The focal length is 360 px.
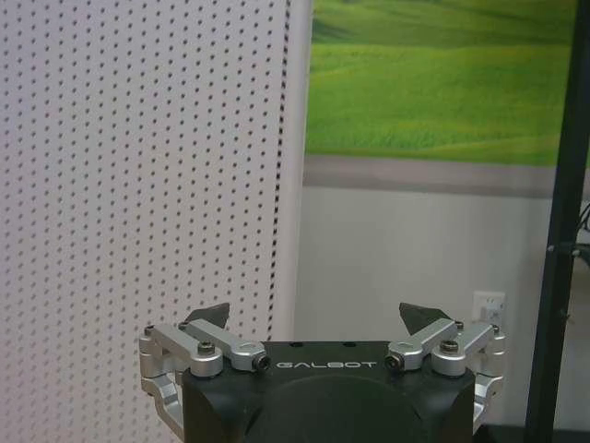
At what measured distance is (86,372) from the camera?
1.572ft

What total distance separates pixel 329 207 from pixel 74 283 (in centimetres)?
64.7

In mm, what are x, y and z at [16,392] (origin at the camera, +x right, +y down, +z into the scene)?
(-378, 225, 486)

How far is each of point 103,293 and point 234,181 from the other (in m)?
0.23

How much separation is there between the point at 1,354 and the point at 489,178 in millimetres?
1065

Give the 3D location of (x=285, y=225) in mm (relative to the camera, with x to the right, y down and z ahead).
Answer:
(-15, 0, 467)

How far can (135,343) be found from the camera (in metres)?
0.47

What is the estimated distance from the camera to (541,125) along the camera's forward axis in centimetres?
94.1

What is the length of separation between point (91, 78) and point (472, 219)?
90.6 centimetres

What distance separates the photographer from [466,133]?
950 mm

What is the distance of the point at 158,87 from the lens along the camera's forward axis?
444 mm

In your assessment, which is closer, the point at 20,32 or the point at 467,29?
the point at 20,32

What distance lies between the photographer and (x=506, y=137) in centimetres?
94.7

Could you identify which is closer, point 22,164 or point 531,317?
point 22,164

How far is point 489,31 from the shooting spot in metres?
0.93

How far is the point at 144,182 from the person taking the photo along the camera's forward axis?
454 millimetres

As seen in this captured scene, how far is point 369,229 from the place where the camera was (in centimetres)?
98.2

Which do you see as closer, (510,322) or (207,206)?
(207,206)

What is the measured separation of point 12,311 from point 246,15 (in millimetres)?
486

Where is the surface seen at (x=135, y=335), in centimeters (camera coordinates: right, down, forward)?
(-21.2, 14.4, 47.4)

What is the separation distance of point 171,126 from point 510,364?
105.1 cm
